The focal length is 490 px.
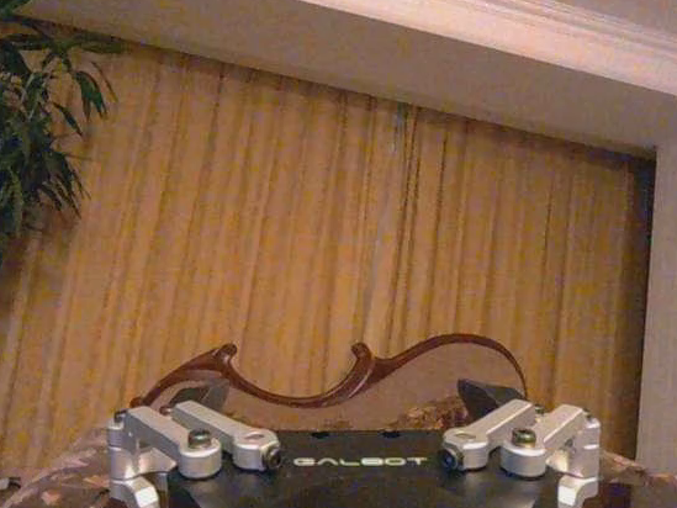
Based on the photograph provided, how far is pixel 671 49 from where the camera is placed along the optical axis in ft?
7.38

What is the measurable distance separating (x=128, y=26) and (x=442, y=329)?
2237 millimetres

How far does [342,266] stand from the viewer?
2.64m

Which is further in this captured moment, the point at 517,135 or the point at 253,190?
the point at 517,135

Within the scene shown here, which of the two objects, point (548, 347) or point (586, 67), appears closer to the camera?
point (586, 67)

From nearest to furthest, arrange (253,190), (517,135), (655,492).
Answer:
(655,492), (253,190), (517,135)

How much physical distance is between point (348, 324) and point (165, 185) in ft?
3.96

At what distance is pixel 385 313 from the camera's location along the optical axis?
266.0cm

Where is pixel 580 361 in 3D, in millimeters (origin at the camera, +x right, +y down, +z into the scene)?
(1442, 646, 2909)

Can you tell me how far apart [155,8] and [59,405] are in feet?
6.25

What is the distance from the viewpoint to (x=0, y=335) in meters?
2.23

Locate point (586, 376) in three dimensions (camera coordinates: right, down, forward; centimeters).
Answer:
(148.0, 73.5, 290.7)

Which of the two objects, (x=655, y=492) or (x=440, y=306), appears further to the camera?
(x=440, y=306)

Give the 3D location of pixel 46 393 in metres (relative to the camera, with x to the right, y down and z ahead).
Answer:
(-1.417, 0.678, 2.256)

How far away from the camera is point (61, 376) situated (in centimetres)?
228.6

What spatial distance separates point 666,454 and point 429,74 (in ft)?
6.99

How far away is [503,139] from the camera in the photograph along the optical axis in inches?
117.47

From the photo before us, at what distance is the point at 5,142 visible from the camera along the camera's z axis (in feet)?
5.67

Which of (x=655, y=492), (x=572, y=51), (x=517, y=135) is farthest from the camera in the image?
(x=517, y=135)

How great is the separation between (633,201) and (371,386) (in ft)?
7.19

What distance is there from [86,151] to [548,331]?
2743mm

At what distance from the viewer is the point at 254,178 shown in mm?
2605

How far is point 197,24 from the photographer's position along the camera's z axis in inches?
87.21
